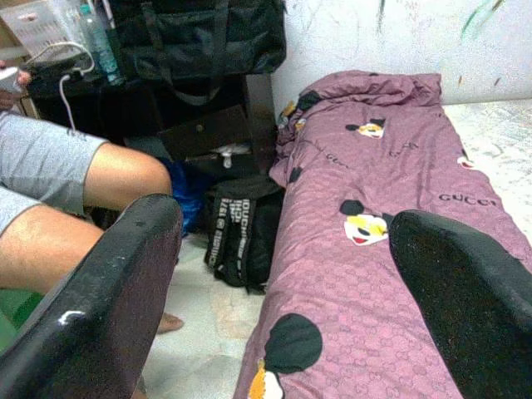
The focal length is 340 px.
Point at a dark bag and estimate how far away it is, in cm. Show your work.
Location: (244, 207)
Opposite edges: (229, 284), (248, 178)
Apparent size = √((248 − 229)² + (284 − 178)²) = 108 px
True size ≈ 35.9 cm
Depth = focal length × true size / apparent size = 340 × 35.9 / 108 = 113.0 cm
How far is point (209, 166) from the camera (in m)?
1.09
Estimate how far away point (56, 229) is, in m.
0.52
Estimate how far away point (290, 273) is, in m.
0.58
